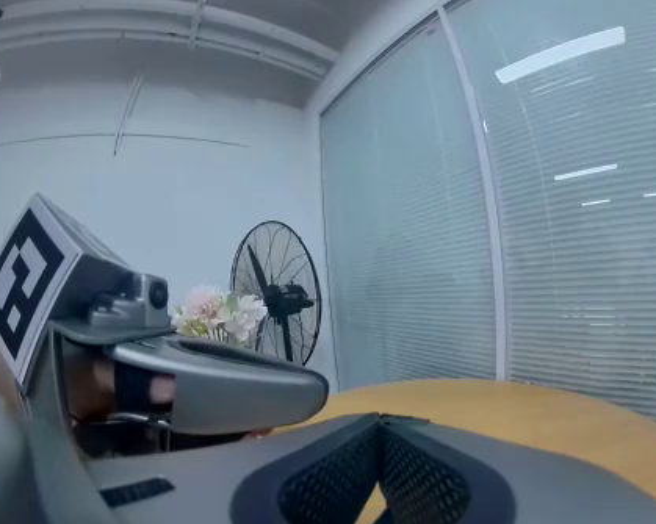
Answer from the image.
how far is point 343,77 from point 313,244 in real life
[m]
About 1.21 m
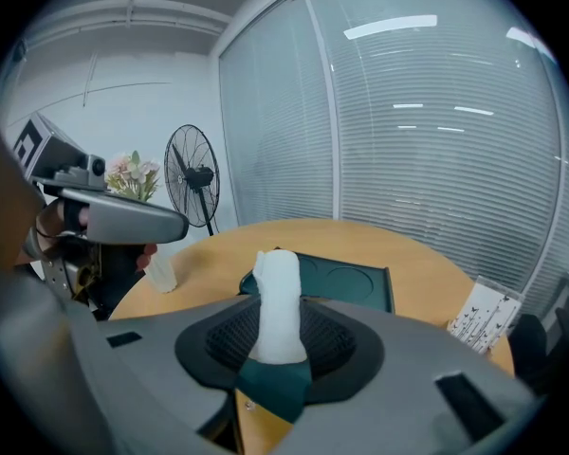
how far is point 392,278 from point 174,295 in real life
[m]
About 0.56 m
